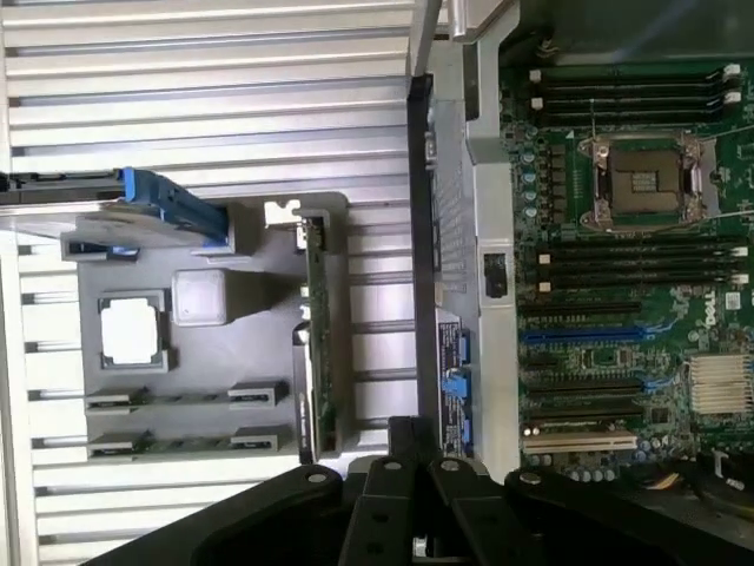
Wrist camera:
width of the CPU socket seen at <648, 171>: 0.08 m
